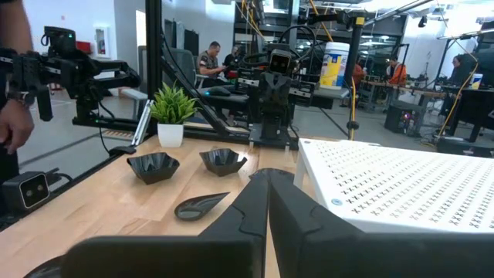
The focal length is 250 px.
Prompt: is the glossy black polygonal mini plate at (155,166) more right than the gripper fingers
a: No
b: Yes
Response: a: No

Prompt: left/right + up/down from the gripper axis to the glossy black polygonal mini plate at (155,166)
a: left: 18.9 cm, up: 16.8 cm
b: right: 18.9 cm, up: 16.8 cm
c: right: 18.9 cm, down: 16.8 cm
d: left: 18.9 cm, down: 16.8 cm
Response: d: left: 18.9 cm, down: 16.8 cm

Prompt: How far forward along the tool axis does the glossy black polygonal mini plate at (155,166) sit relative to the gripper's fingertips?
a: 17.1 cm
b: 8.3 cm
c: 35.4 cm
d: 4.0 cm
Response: c: 35.4 cm

